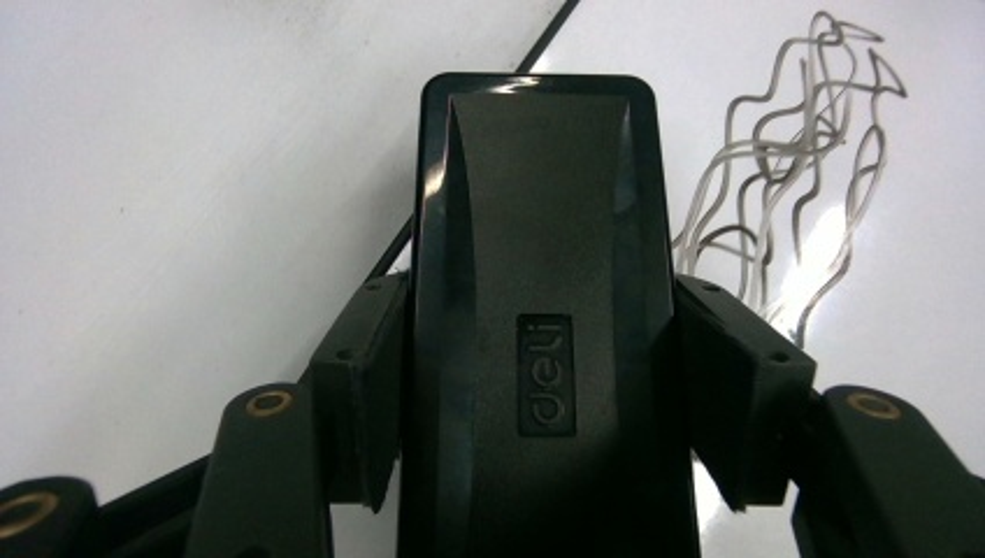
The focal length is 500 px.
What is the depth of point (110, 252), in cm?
13.3
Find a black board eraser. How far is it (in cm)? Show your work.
Pixel: (540, 324)
Edges: (412, 316), (672, 316)
Size in the image = 672 − 412 = 260 px
Physical size ≈ 4.1 cm
Depth = focal length × physical size ÷ size in the image = 500 × 4.1 ÷ 260 = 7.9 cm
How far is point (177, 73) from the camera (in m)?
0.150
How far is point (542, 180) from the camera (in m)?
0.086
